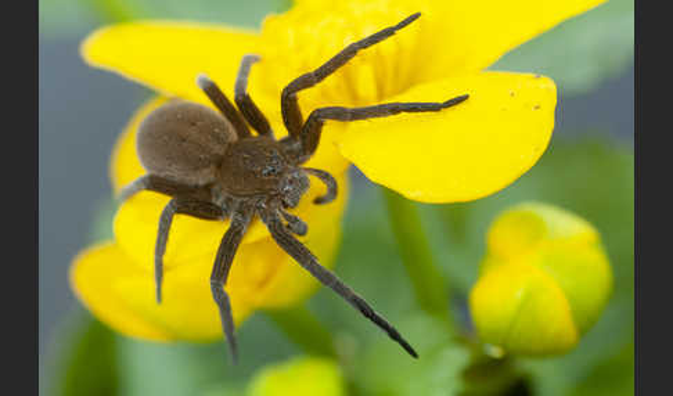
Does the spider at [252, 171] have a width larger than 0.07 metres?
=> No
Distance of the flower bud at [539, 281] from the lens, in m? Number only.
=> 0.094
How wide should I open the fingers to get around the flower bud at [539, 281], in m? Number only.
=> 0.011
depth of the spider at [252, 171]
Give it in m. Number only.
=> 0.113
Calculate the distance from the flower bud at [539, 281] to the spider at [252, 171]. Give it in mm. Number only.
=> 30
